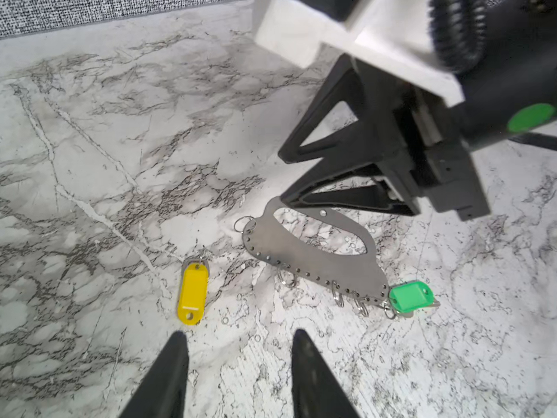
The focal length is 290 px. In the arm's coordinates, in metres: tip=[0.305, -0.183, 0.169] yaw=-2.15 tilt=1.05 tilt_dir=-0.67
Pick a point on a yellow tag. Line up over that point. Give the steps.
Yellow tag: at (192, 294)
Going straight down, the gripper lands at: (204, 371)
Gap right in the image: about -0.013 m
Gap up in the image: about 0.053 m
Image right, in the arm's axes = (cos(yaw), sin(yaw)) = (cos(-2.15), sin(-2.15)) = (-0.547, -0.837)
Image up, in the arm's axes = (-sin(yaw), cos(yaw)) = (0.837, -0.547)
Move = gap right * image right + gap up * image up = -0.013 * (-0.547, -0.837) + 0.053 * (0.837, -0.547) = (0.051, -0.018) m
New position = tip + move = (0.305, -0.183) + (0.051, -0.018) = (0.356, -0.201) m
Distance to move = sqrt(0.051^2 + (-0.018)^2) = 0.054 m
Lined up already (within 0.02 m)? 0.054 >= 0.02, so no
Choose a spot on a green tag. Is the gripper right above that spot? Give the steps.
Green tag: at (411, 296)
Going straight down, the gripper lands at: (204, 371)
Gap right in the image: about 0.197 m
Gap up in the image: about 0.056 m
Image right, in the arm's axes = (cos(yaw), sin(yaw)) = (cos(-2.15), sin(-2.15)) = (-0.547, -0.837)
Image up, in the arm's axes = (-sin(yaw), cos(yaw)) = (0.837, -0.547)
Move = gap right * image right + gap up * image up = 0.197 * (-0.547, -0.837) + 0.056 * (0.837, -0.547) = (-0.061, -0.196) m
New position = tip + move = (0.305, -0.183) + (-0.061, -0.196) = (0.244, -0.379) m
Distance to move = sqrt((-0.061)^2 + (-0.196)^2) = 0.205 m
Lined up (within 0.02 m)? 0.205 >= 0.02, so no
